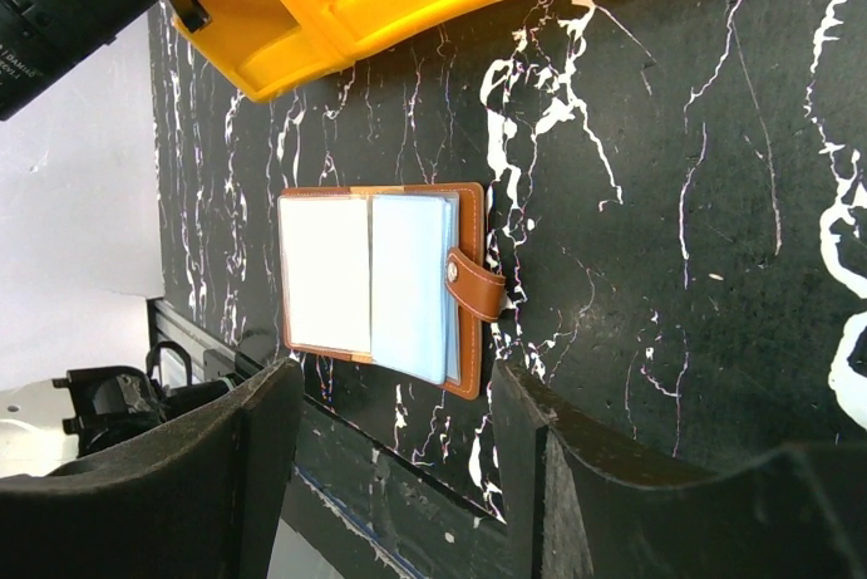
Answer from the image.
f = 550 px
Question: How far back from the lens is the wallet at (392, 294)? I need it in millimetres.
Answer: 296mm or so.

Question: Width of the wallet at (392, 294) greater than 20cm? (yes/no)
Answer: No.

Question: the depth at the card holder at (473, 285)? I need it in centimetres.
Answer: I'd estimate 24.4cm.

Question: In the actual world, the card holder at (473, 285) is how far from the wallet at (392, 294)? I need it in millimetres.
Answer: Just about 66mm.

